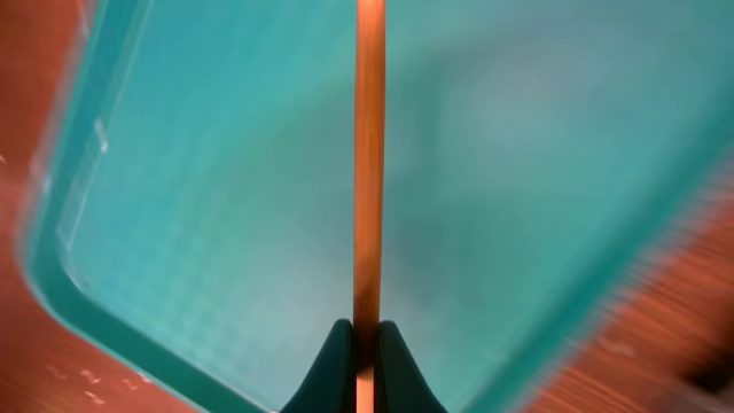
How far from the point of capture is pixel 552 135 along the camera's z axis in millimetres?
187

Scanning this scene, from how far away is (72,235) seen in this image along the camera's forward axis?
250 millimetres

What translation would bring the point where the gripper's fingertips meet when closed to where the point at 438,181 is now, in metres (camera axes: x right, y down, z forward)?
(0.041, -0.047, 0.107)

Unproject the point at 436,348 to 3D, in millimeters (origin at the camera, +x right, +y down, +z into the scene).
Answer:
(44, 86, 224)

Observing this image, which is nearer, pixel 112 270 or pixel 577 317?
pixel 577 317

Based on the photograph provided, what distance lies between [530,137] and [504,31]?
5.3 cm

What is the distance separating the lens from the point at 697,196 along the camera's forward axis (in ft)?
0.602

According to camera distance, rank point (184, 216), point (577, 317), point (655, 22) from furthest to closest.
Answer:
point (184, 216) > point (577, 317) > point (655, 22)

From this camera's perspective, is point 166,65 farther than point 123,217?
No

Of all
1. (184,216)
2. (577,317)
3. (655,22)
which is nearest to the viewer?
(655,22)

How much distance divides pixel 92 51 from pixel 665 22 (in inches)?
11.73

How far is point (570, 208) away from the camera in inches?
7.63

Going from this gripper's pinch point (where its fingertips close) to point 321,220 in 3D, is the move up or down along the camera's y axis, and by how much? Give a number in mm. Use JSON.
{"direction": "up", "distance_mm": 26}

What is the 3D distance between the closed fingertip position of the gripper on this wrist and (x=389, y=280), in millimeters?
125

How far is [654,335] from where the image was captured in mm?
204

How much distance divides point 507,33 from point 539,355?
17.7 centimetres

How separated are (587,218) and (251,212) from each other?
18.7 centimetres

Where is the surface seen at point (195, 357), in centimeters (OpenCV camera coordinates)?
(-11.6, 10.6, 25.6)

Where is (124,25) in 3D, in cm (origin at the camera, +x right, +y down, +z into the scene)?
(-13.6, -10.2, 21.0)

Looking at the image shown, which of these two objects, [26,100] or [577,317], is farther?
[26,100]

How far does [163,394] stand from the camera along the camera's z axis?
0.894 ft

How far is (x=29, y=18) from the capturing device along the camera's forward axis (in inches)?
8.72

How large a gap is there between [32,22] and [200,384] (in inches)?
9.94

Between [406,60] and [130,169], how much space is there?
0.180m

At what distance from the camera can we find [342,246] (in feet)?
0.717

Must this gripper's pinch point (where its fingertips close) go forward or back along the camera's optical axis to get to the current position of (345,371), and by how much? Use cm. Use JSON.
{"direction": "back", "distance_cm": 2.7}

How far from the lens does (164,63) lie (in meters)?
0.212
